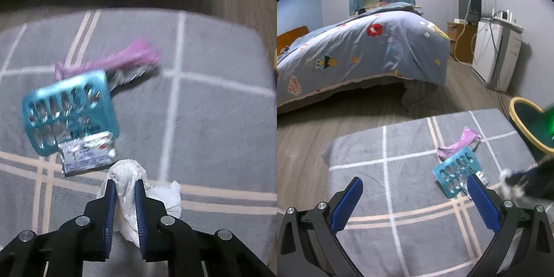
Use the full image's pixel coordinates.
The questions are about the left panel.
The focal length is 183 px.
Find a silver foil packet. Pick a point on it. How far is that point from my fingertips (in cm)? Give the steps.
Where the fingertips would meet: at (126, 192), depth ≈ 12.9 cm
Silver foil packet: at (87, 156), depth ≈ 17.2 cm
Forward = object depth − fingertip depth = 17.2 − 12.9 = 4.3 cm
Right of the fingertips ≈ -3.7 cm
Down from the fingertips ≈ -2.2 cm
Distance = √(forward² + right² + down²) = √(4.3² + (-3.7)² + (-2.2)²) = 6.1 cm
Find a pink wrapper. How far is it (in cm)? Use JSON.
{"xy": [115, 61], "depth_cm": 16.7}
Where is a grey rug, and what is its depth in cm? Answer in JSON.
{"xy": [217, 131], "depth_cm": 16.6}
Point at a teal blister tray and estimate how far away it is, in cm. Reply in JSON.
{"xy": [68, 113], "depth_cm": 17.1}
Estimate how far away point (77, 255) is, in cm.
5.6
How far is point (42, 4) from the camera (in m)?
0.549
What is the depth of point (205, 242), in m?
0.063
